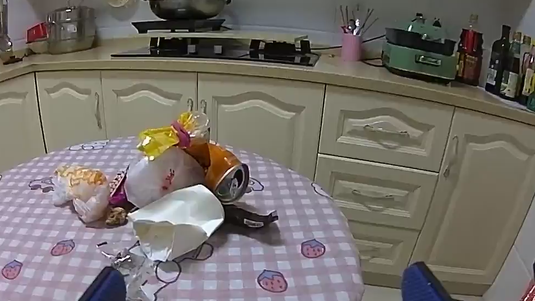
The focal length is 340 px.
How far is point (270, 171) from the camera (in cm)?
51.5
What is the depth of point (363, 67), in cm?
112.6
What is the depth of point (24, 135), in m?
1.19
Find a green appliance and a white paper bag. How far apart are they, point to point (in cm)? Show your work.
Green appliance: pixel (419, 52), depth: about 95.1 cm
White paper bag: pixel (175, 232), depth: about 30.8 cm
Gap across the image: about 73.2 cm
Depth gap = 95.1 - 30.8 = 64.3 cm
Straight-line distance = sqrt(gap across the image^2 + depth gap^2) = sqrt(73.2^2 + 64.3^2) = 97.4 cm
